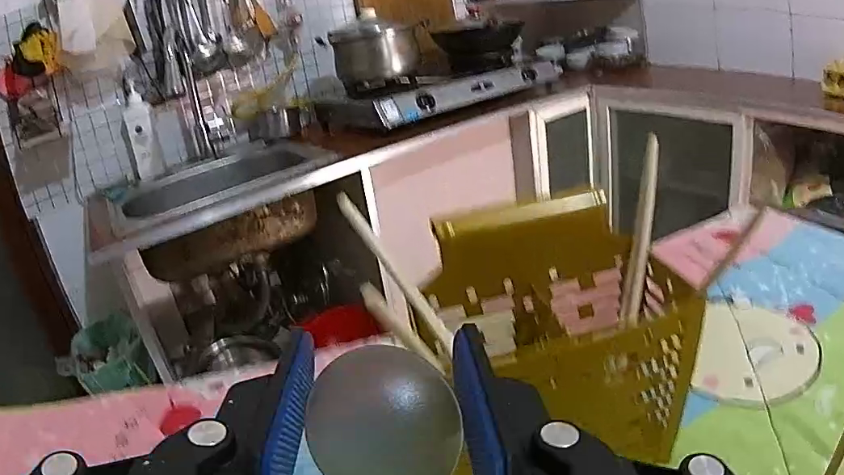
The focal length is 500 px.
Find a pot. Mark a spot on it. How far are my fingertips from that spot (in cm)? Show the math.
Where the fingertips would meet: at (379, 349), depth ~ 13.1 cm
Pot: at (374, 48), depth ~ 129.1 cm
Ahead = object depth - fingertip depth = 129.1 - 13.1 = 116.0 cm
Right of the fingertips ~ -1.7 cm
Down from the fingertips ~ -49.2 cm
Total distance = sqrt(ahead**2 + right**2 + down**2) = sqrt(116.0**2 + (-1.7)**2 + (-49.2)**2) = 126.0 cm
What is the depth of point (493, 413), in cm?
8.3
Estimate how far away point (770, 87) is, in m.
1.23
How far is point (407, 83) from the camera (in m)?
1.40
